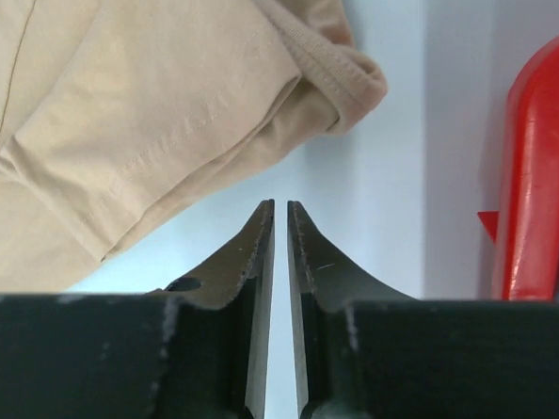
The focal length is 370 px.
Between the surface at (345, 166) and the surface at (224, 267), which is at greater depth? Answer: surface at (345, 166)
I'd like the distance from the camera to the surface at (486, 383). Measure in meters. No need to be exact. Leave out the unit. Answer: 0.03
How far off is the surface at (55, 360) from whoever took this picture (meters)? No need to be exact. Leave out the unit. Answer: 0.03
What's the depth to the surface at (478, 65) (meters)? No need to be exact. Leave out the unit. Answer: 0.18
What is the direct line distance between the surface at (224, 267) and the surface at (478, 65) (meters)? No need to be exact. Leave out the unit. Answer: 0.17
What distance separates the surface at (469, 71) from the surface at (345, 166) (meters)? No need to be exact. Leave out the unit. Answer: 0.08
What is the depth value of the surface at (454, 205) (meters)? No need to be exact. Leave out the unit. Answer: 0.20
